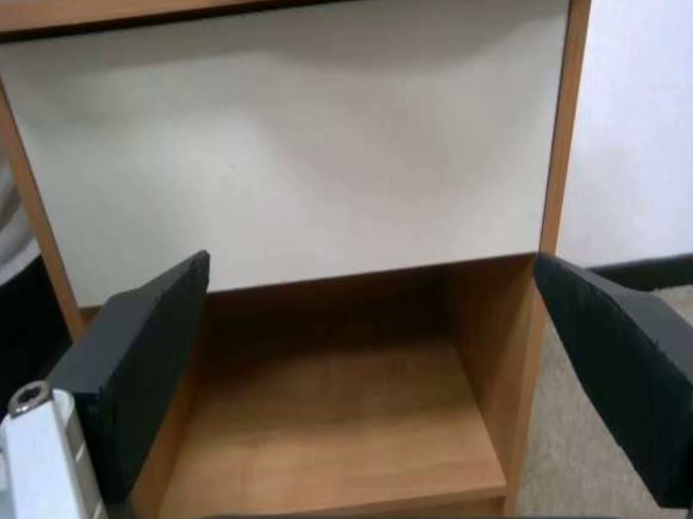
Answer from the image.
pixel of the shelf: (327, 422)
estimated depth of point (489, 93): 10.1 in
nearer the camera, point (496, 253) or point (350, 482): point (496, 253)
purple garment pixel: can't see any purple garment
